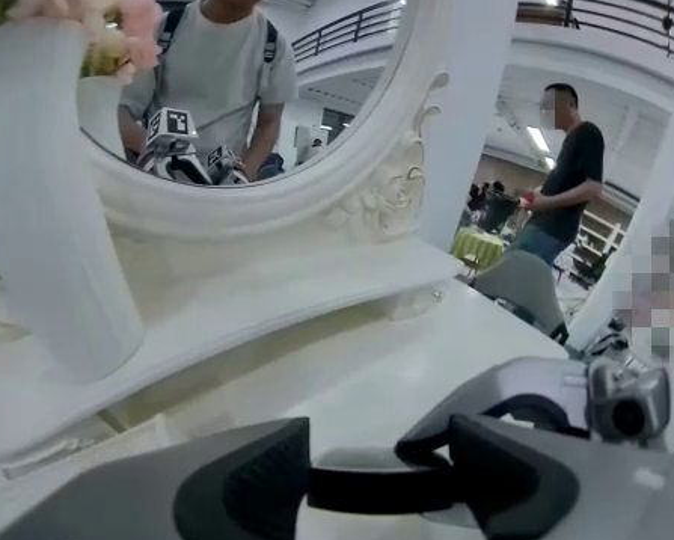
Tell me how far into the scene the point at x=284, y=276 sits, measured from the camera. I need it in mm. 289 mm
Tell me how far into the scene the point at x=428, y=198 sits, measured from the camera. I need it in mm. 492 mm
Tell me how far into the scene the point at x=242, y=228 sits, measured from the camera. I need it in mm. 257 mm
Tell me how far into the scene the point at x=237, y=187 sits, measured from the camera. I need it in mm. 252 mm
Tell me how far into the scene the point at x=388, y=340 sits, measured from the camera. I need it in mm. 330 mm
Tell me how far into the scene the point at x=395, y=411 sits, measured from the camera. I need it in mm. 223 mm
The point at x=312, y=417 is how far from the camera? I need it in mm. 215 mm
